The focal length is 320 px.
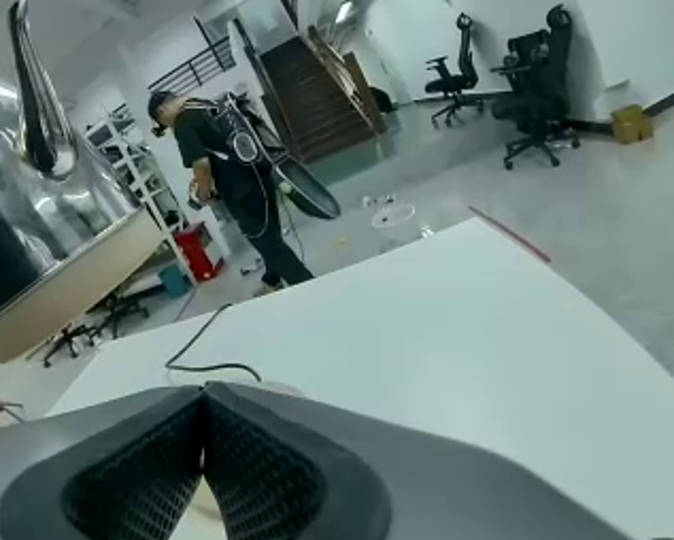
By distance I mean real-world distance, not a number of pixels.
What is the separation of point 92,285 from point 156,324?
2.748m

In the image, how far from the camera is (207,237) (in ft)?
9.942

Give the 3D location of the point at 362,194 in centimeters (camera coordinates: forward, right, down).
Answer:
(335.9, 28.0, -75.9)

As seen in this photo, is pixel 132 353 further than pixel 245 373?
Yes

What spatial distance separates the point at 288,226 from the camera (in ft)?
11.079

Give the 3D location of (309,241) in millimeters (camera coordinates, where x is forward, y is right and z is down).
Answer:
(2894, -236, -252)

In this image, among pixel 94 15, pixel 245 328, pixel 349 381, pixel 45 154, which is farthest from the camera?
pixel 94 15

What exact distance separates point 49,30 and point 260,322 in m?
3.410

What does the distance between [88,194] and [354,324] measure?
363 millimetres

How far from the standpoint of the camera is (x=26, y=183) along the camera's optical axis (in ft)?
0.380

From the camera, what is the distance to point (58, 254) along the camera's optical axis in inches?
5.01

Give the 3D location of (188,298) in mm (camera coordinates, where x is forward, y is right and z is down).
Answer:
(2747, -1335, 297)

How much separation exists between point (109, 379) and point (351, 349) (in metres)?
0.440

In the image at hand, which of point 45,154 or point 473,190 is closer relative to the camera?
point 45,154

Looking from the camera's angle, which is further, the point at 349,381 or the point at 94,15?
the point at 94,15

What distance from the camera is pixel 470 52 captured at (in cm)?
344.2

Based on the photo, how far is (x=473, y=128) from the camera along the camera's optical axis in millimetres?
3690

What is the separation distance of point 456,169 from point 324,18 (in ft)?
12.496

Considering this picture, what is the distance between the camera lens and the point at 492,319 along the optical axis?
365mm

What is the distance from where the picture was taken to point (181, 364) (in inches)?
18.69

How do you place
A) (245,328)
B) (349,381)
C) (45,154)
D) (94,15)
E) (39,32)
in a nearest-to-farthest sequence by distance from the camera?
1. (45,154)
2. (349,381)
3. (245,328)
4. (39,32)
5. (94,15)

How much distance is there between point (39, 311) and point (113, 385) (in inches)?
17.49

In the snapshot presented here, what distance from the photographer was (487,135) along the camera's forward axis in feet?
11.053
